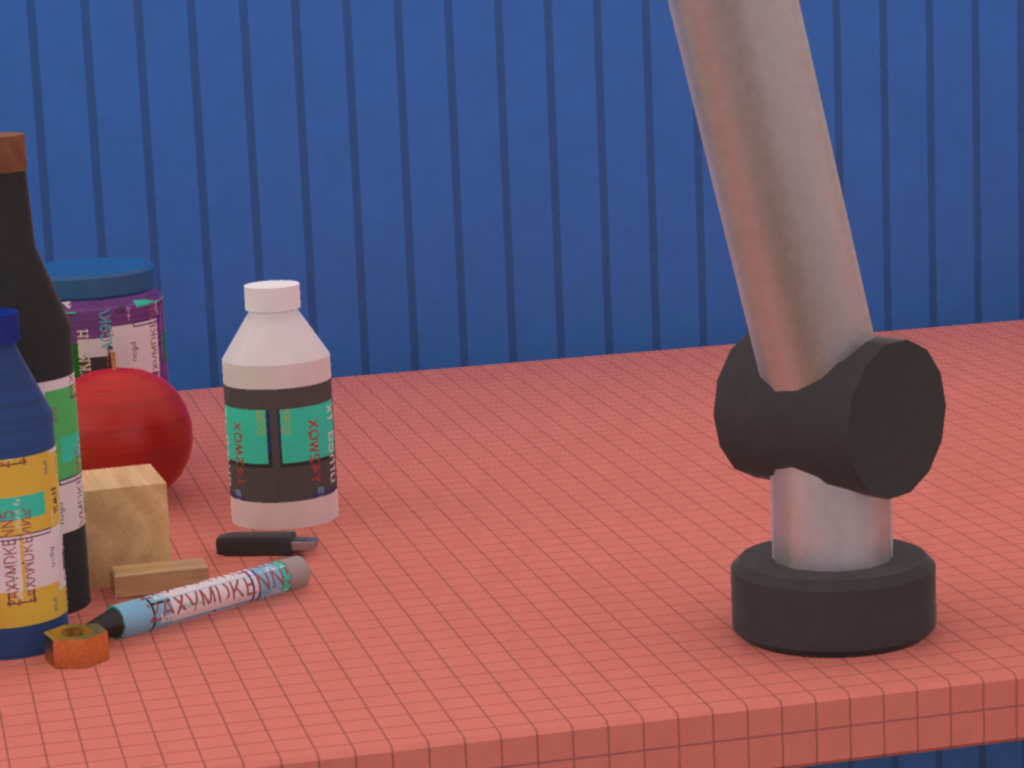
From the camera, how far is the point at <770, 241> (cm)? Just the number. 113
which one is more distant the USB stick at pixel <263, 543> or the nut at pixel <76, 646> USB stick
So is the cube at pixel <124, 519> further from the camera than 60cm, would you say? Yes
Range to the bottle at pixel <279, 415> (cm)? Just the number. 143
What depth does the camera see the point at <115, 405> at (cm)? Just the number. 148
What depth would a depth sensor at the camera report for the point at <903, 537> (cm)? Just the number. 137
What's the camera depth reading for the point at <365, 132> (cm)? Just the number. 194
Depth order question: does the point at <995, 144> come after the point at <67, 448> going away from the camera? Yes
